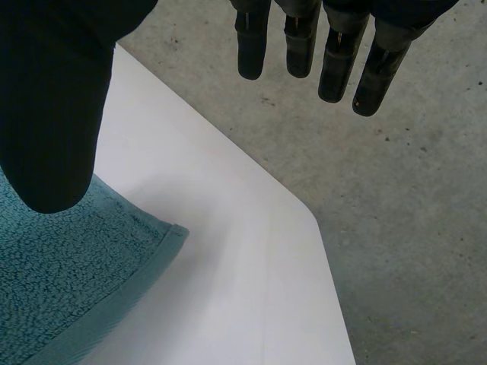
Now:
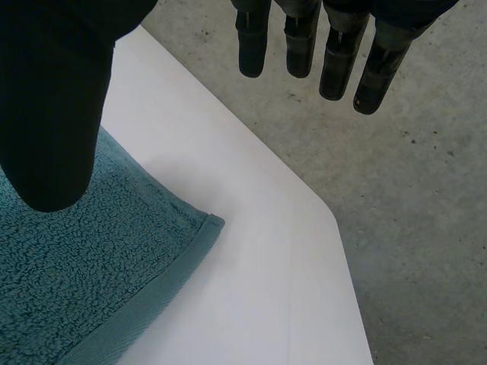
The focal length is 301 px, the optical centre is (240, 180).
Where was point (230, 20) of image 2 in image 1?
[199, 27]
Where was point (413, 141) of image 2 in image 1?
[387, 139]
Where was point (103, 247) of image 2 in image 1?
[46, 268]
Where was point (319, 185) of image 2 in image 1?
[299, 188]
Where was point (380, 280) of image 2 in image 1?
[365, 279]
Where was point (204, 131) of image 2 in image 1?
[175, 139]
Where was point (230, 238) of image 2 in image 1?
[199, 247]
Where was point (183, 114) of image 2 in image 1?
[152, 123]
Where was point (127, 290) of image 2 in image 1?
[71, 313]
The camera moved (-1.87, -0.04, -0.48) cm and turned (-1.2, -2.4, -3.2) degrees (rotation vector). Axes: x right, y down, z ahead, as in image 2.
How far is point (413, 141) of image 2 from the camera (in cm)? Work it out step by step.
Same point in image 1: (387, 139)
Lens distortion: small
Corrected for the turn = (387, 139) rotated by (1.2, 2.4, 3.2) degrees = (406, 140)
Parallax in x = 406 - 413 = -7 px, too small to triangulate
Estimated depth ≈ 57.6 cm
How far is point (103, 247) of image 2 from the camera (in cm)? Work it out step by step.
Same point in image 1: (46, 268)
Lens distortion: small
Corrected for the turn = (46, 268) rotated by (1.2, 2.4, 3.2) degrees = (60, 249)
Parallax in x = 60 - 103 = -43 px
Pixels from centre = 60 - 240 = -180 px
Depth = (focal length · move right - pixels from centre · move ahead) / parallax = (301 · (-1.87) - (-180) · (-0.48)) / (-43) = (-562.87 - 86.4) / (-43) = -649.27 / (-43) = 15.1 cm
